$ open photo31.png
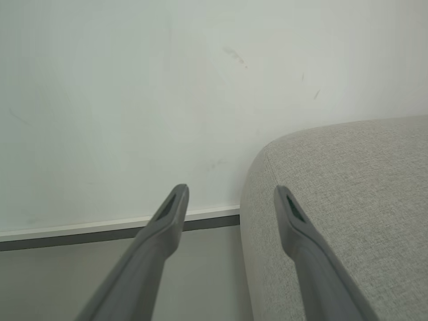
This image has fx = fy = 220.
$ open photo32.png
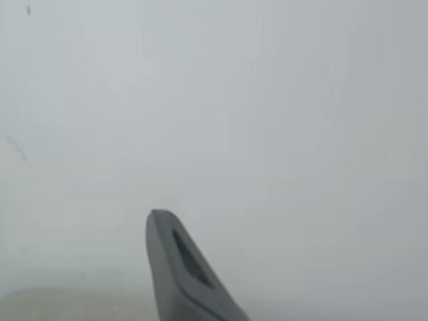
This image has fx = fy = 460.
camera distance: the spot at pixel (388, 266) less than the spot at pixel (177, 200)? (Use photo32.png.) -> Nope.
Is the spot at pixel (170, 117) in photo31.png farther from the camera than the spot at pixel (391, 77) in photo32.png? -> Nope.
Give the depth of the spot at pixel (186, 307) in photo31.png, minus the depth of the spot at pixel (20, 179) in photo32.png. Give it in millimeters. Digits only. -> -97
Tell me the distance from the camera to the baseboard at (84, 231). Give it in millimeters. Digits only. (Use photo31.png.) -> 587
